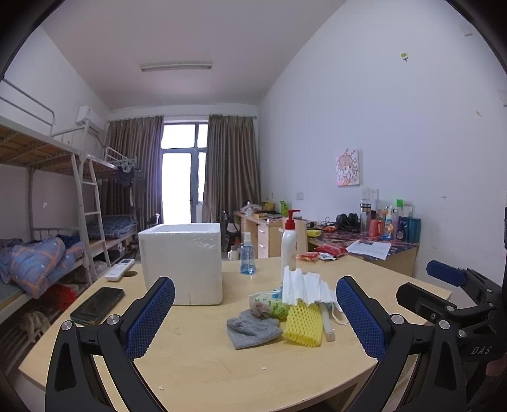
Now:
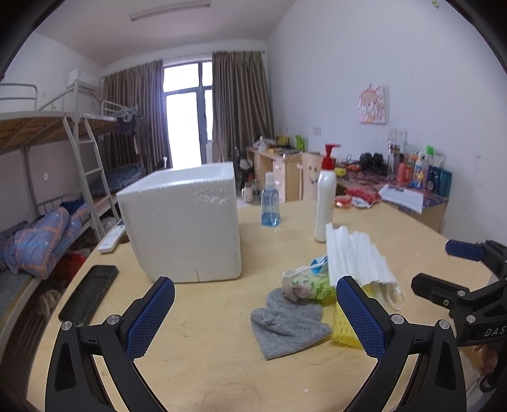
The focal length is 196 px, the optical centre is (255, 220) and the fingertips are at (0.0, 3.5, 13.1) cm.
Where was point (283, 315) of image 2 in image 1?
[249, 323]
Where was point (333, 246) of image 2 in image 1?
[288, 280]
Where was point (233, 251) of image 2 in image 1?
[216, 283]
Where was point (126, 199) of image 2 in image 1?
[146, 237]
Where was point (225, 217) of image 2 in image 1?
[212, 258]
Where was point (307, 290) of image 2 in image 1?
[266, 306]
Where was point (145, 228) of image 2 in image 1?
[156, 260]
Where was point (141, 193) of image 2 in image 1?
[157, 235]
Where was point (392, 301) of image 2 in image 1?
[337, 318]
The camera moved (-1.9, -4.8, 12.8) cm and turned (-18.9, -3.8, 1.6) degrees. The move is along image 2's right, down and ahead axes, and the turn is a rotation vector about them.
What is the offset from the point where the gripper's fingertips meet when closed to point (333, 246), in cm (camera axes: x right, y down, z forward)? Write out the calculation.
Match in image 1: (288, 280)
Lens distortion: small
With the camera's turn undone = (288, 280) rotated by (18.9, 3.8, -1.6) degrees = (301, 213)
Shift in y = 213 - 246 = -33 px
Pixels from centre = 213 - 220 = -7 px
Depth = (focal length * move down - pixels from centre * move ahead) / shift = (196 * (-4.8) - (-7) * 12.8) / (-33) = (-940.8 - (-89.6)) / (-33) = -851.2 / (-33) = 25.8 cm
Right of the camera ~ 11.1 cm
Down from the camera ~ 3.6 cm
From the fingertips = (right, down, depth) - fingertips = (11.1, 3.6, 25.8) - (0.0, 3.5, 13.1) = (11.1, 0.1, 12.7) cm
Between the fingers? no
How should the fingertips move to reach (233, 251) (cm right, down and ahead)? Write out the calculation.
Match in image 1: (216, 283)
Lens distortion: too large to triangulate
Depth by eye ~ 28.0 cm
Right of the camera = (x - centre x) * depth / focal length = (233 - 255) * 28.0 / 196 = -3.1 cm
Down from the camera = (y - centre y) * depth / focal length = (251 - 220) * 28.0 / 196 = 4.4 cm
From the fingertips = (right, down, depth) - fingertips = (-3.1, 4.4, 28.0) - (0.0, 3.5, 13.1) = (-3.1, 0.9, 14.9) cm
Between the fingers? no
